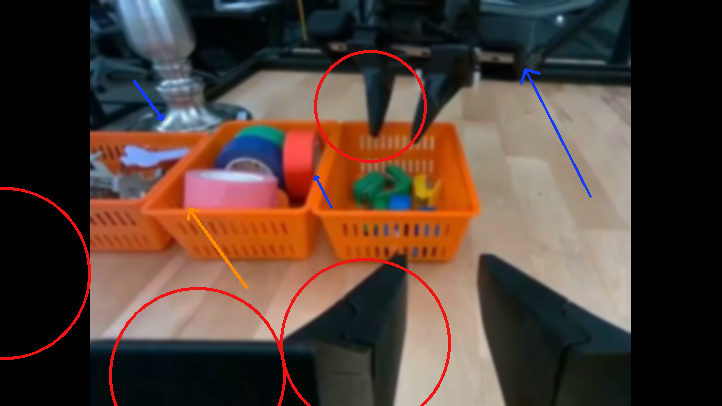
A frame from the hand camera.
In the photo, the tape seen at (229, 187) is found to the left of the gripper.
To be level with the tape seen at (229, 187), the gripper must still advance 15.2 centimeters.
